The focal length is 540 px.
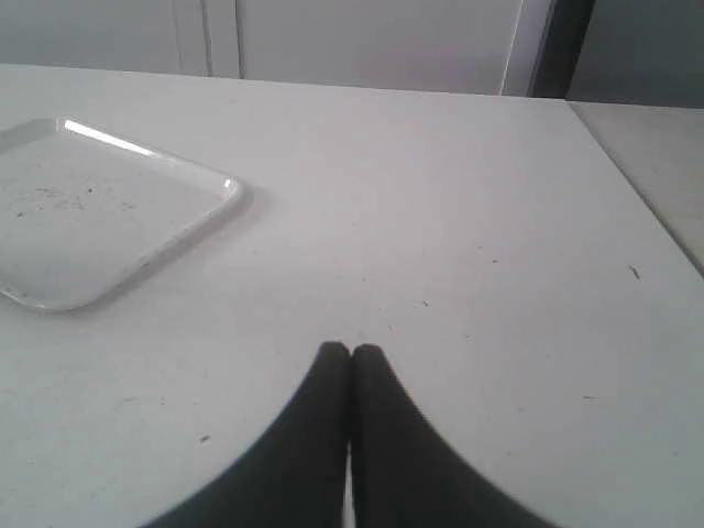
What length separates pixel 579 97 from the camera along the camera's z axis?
1.05m

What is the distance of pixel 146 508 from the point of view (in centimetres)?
25.0

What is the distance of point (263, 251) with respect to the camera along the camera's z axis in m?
0.41

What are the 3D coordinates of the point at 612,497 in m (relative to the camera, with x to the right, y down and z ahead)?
(0.128, 0.126, 0.268)

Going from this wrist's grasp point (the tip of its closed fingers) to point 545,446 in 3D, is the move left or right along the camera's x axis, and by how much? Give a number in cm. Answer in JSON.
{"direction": "right", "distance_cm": 10.3}

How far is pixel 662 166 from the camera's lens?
571mm

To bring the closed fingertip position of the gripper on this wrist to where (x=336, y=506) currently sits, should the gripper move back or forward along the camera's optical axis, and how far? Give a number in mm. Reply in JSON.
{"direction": "back", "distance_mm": 59}

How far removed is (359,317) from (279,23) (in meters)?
0.87

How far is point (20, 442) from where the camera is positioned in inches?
10.70

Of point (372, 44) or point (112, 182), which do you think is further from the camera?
point (372, 44)

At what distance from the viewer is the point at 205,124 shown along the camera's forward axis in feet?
1.91

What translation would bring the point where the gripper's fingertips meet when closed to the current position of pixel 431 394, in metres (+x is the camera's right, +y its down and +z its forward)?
(0.047, 0.056, 0.190)

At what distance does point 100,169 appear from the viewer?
488mm

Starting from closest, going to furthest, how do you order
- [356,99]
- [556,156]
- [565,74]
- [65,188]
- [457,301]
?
[457,301] → [65,188] → [556,156] → [356,99] → [565,74]

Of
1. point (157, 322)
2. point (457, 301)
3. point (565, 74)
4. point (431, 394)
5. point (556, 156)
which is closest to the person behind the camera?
point (431, 394)

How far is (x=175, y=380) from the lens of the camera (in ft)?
1.01

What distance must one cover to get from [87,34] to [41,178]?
0.78 metres

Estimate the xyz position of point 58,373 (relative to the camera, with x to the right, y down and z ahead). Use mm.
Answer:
(-164, 74, 307)

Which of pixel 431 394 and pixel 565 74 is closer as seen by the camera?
pixel 431 394

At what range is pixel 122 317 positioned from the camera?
34.6cm

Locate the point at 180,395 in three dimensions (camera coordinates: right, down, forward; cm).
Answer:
(-9.3, 8.5, 30.0)

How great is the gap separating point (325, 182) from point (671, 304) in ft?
0.96

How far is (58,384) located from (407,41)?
94.6cm

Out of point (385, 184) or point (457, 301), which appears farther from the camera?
point (385, 184)

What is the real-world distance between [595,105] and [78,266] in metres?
0.63

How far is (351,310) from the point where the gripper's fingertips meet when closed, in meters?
0.24

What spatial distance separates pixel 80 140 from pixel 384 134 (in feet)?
1.00
